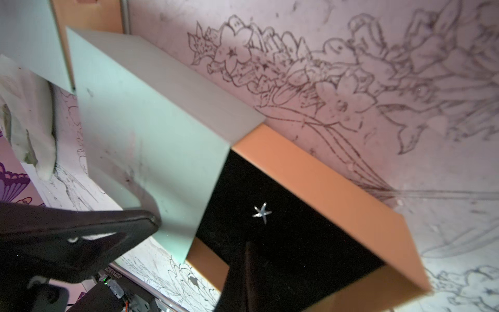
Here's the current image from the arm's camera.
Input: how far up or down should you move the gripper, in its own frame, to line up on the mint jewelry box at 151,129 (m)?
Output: Shift 0.062 m up.
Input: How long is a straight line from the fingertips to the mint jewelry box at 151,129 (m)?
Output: Estimated at 0.075 m.
